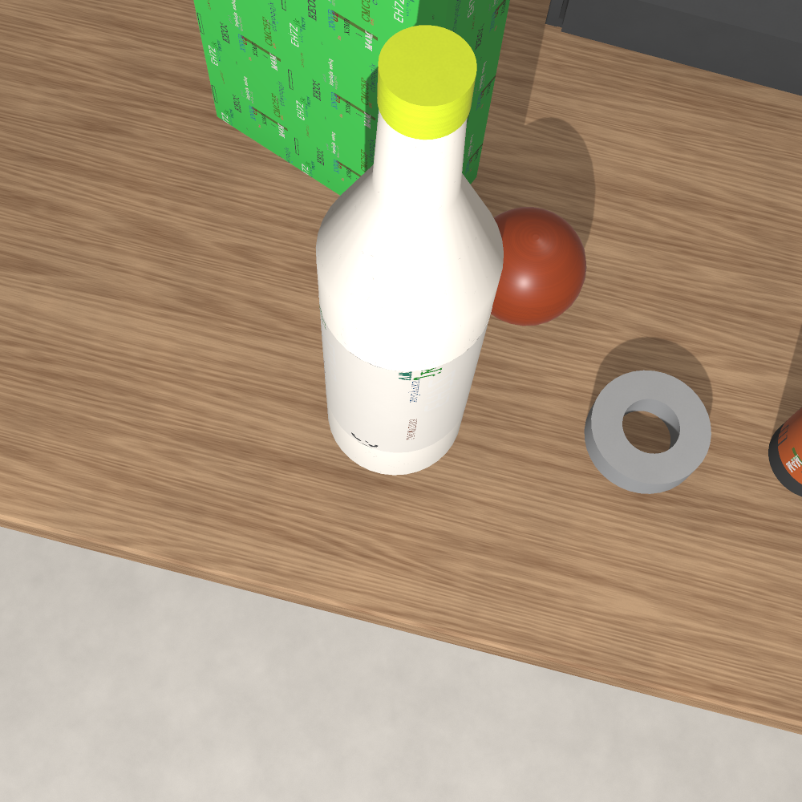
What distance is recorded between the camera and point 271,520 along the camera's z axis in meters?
0.578

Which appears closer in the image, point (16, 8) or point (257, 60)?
point (257, 60)

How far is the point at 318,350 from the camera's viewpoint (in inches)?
24.20

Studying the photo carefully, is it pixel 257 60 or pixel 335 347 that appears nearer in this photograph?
pixel 335 347

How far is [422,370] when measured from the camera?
450 millimetres

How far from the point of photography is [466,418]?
0.603m

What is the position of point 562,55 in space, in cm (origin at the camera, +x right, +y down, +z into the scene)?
(10.6, -22.6, 69.6)

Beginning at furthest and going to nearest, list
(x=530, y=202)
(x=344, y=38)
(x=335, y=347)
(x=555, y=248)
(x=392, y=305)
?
(x=530, y=202)
(x=555, y=248)
(x=344, y=38)
(x=335, y=347)
(x=392, y=305)

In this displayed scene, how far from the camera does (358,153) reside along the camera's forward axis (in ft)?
1.955

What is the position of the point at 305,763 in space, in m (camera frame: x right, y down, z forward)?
(-0.106, 0.404, 1.187)

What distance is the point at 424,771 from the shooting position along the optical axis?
1.189 metres

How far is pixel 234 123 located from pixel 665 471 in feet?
1.098

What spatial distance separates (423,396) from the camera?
480 millimetres

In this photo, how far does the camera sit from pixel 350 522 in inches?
22.80

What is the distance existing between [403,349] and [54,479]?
253 millimetres

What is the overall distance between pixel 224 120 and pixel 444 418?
0.875ft

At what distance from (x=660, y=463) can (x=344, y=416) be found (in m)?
0.177
